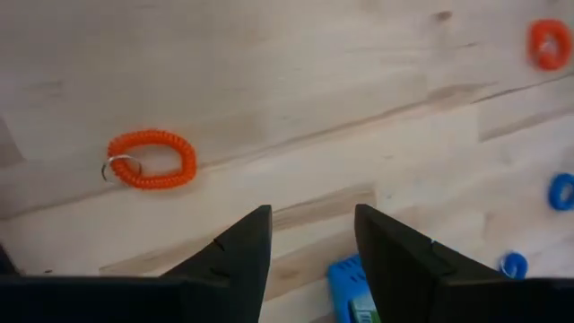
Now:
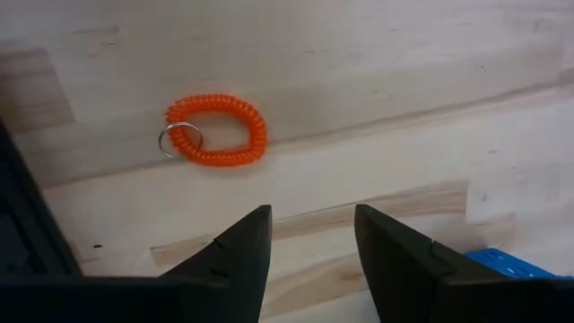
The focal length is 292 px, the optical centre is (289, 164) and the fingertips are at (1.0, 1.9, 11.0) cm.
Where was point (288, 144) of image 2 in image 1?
[214, 166]
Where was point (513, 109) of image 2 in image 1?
[397, 123]
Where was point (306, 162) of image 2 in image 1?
[233, 179]
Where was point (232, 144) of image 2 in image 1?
[167, 169]
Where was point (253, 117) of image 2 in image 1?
[182, 145]
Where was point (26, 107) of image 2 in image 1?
out of view
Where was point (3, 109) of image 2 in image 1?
out of view
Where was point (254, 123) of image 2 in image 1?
[184, 150]
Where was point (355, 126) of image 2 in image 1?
[271, 146]
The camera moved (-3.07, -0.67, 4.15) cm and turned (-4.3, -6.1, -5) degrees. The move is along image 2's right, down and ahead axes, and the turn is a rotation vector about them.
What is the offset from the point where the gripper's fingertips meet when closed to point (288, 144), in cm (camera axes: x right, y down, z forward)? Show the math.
Same point in image 1: (214, 166)
Lens distortion: small
Without the rotation = (214, 166) rotated by (4.3, 6.1, 5) degrees = (247, 139)
Parallax in x = 247 - 288 = -41 px
Pixels from centre = 247 - 289 = -42 px
Depth = (focal length · move right - pixels from centre · move ahead) / parallax = (292 · (-3.07) - (-42) · 4.15) / (-41) = (-896.44 - (-174.3)) / (-41) = -722.14 / (-41) = 17.6 cm
Right of the camera = (x - centre x) · depth / focal length = (288 - 289) · 17.6 / 292 = -0.1 cm
Down from the camera = (y - centre y) · depth / focal length = (144 - 164) · 17.6 / 292 = -1.2 cm
From the fingertips = (right, down, depth) - fingertips = (-0.1, -1.2, 17.6) - (1.0, 1.9, 11.0) = (-1.1, -3.1, 6.6) cm
Between the fingers? no
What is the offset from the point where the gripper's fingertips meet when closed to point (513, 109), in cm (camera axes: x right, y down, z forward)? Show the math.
Same point in image 1: (397, 123)
Lens distortion: small
Without the rotation = (397, 123) rotated by (4.3, 6.1, 5) degrees = (440, 109)
Parallax in x = 440 - 513 = -73 px
Pixels from centre = 440 - 289 = 151 px
Depth = (focal length · move right - pixels from centre · move ahead) / parallax = (292 · (-3.07) - 151 · 4.15) / (-73) = (-896.44 - 626.65) / (-73) = -1523.09 / (-73) = 20.9 cm
Right of the camera ≈ 16.3 cm
Down from the camera ≈ -4.0 cm
From the fingertips = (right, down, depth) - fingertips = (16.3, -4.0, 20.9) - (1.0, 1.9, 11.0) = (15.3, -5.9, 9.9) cm
Between the fingers? no
